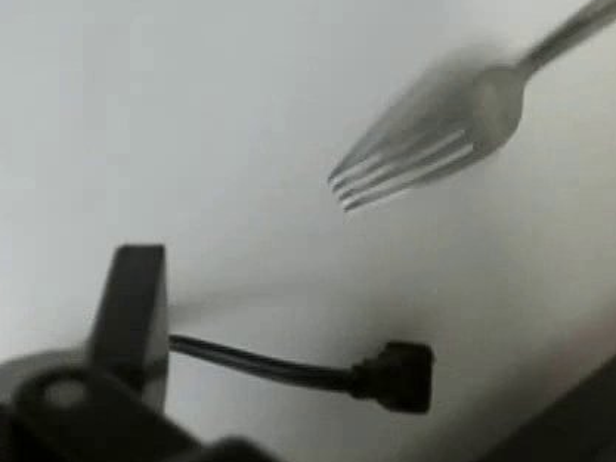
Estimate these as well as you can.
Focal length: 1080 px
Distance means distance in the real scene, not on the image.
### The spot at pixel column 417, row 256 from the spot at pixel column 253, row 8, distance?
about 11.9 centimeters

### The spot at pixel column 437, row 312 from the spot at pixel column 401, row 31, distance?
about 11.5 centimeters

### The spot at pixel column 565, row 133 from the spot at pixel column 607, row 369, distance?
about 9.7 centimeters

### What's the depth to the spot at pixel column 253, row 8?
about 32.3 centimeters

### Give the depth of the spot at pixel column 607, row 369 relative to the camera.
about 43.3 centimeters

